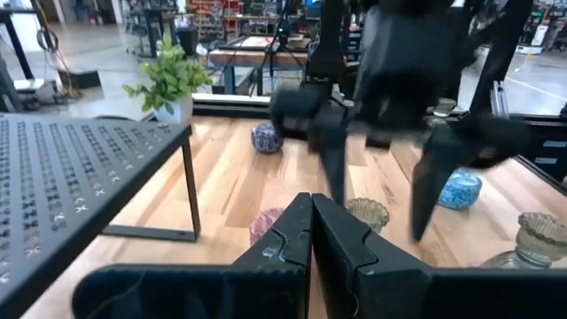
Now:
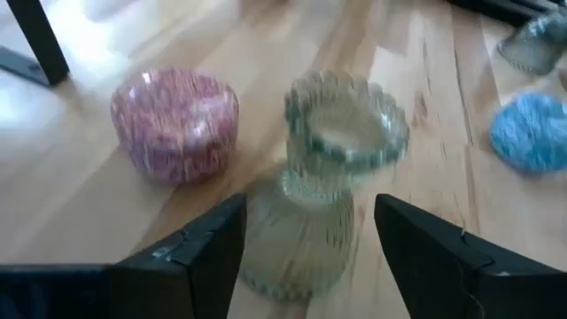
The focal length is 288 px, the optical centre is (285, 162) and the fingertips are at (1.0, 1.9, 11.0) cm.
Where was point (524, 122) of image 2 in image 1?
[449, 187]
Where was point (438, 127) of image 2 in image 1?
[402, 200]
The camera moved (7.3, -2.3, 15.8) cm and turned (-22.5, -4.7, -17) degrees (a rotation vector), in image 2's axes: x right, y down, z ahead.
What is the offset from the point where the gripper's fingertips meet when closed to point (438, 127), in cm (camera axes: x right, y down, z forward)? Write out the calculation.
In image 1: (402, 200)
Lens distortion: small
Corrected for the turn = (402, 200) rotated by (22.5, 4.7, 17) degrees = (431, 124)
Shift in x = 431 - 438 = -7 px, too small to triangulate
Estimated depth ~ 24.6 cm
Right of the camera = (x - centre x) * depth / focal length = (438 - 285) * 24.6 / 288 = 13.1 cm
Down from the camera = (y - centre y) * depth / focal length = (127 - 162) * 24.6 / 288 = -3.0 cm
From the fingertips = (right, down, depth) - fingertips = (13.1, -3.0, 24.6) - (1.0, 1.9, 11.0) = (12.1, -4.9, 13.6) cm
Between the fingers? no
